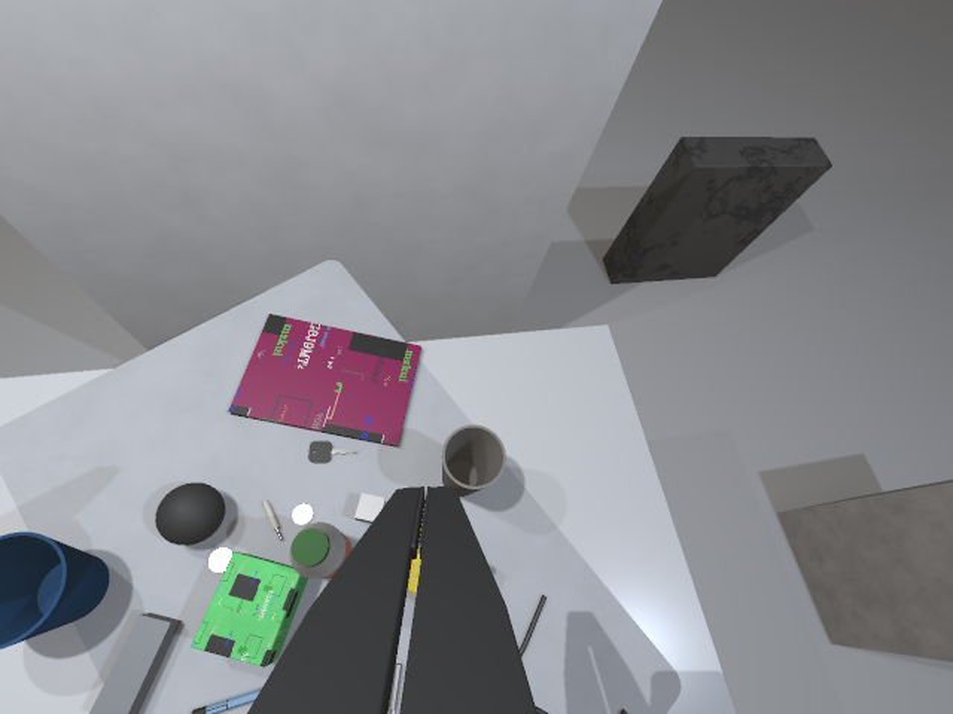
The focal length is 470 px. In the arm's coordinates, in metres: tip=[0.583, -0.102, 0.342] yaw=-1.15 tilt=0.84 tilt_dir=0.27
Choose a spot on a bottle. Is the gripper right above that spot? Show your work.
Bottle: at (319, 551)
Going straight down, the gripper lands at: (405, 553)
Offset right in the image ~ -0.073 m
Offset up in the image ~ -0.002 m
Image right, in the arm's axes = (cos(yaw), sin(yaw)) = (cos(-1.15), sin(-1.15)) = (0.408, -0.913)
Image up, in the arm's axes = (-sin(yaw), cos(yaw)) = (0.913, 0.408)
Move = offset right * image right + offset up * image up = -0.073 * (0.408, -0.913) + (-0.002) * (0.913, 0.408) = (-0.032, 0.066) m
New position = tip + move = (0.583, -0.102) + (-0.032, 0.066) = (0.551, -0.036) m
Distance to move = sqrt((-0.032)**2 + 0.066**2) = 0.073 m
Lined up (within 0.02 m)? 0.073 >= 0.02, so no
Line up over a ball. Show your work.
Ball: at (189, 513)
Going straight down, the gripper lands at: (405, 553)
Offset right in the image ~ -0.213 m
Offset up in the image ~ 0.037 m
Image right, in the arm's axes = (cos(yaw), sin(yaw)) = (cos(-1.15), sin(-1.15)) = (0.408, -0.913)
Image up, in the arm's axes = (-sin(yaw), cos(yaw)) = (0.913, 0.408)
Move = offset right * image right + offset up * image up = -0.213 * (0.408, -0.913) + 0.037 * (0.913, 0.408) = (-0.053, 0.210) m
New position = tip + move = (0.583, -0.102) + (-0.053, 0.210) = (0.530, 0.108) m
Distance to move = sqrt((-0.053)**2 + 0.210**2) = 0.217 m
Already lined up (within 0.02 m)? 0.217 >= 0.02, so no
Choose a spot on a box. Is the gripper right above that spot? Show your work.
Box: at (250, 610)
Going straight down, the gripper lands at: (405, 553)
Offset right in the image ~ -0.142 m
Offset up in the image ~ -0.049 m
Image right, in the arm's axes = (cos(yaw), sin(yaw)) = (cos(-1.15), sin(-1.15)) = (0.408, -0.913)
Image up, in the arm's axes = (-sin(yaw), cos(yaw)) = (0.913, 0.408)
Move = offset right * image right + offset up * image up = -0.142 * (0.408, -0.913) + (-0.049) * (0.913, 0.408) = (-0.103, 0.110) m
New position = tip + move = (0.583, -0.102) + (-0.103, 0.110) = (0.480, 0.008) m
Distance to move = sqrt((-0.103)**2 + 0.110**2) = 0.151 m
Lined up (within 0.02 m)? 0.151 >= 0.02, so no
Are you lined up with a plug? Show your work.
Plug: at (271, 518)
Going straight down, the gripper lands at: (405, 553)
Offset right in the image ~ -0.148 m
Offset up in the image ~ 0.039 m
Image right, in the arm's axes = (cos(yaw), sin(yaw)) = (cos(-1.15), sin(-1.15)) = (0.408, -0.913)
Image up, in the arm's axes = (-sin(yaw), cos(yaw)) = (0.913, 0.408)
Move = offset right * image right + offset up * image up = -0.148 * (0.408, -0.913) + 0.039 * (0.913, 0.408) = (-0.025, 0.151) m
New position = tip + move = (0.583, -0.102) + (-0.025, 0.151) = (0.558, 0.049) m
Distance to move = sqrt((-0.025)**2 + 0.151**2) = 0.153 m
Lined up (within 0.02 m)? 0.153 >= 0.02, so no
